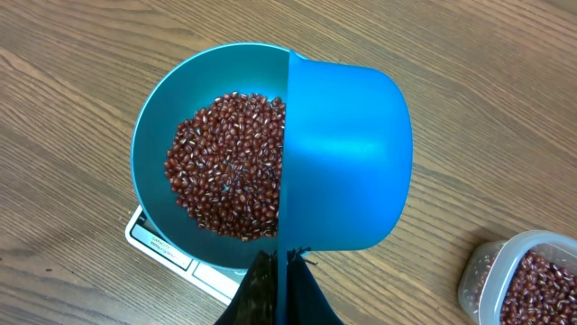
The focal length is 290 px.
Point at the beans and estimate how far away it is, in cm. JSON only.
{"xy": [225, 167], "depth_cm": 25.8}
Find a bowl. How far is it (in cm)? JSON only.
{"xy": [167, 117], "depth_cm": 23.6}
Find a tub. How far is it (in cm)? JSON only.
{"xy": [522, 276], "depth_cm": 25.8}
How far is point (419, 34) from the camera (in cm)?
34.0
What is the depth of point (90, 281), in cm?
29.0
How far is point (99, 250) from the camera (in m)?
0.294
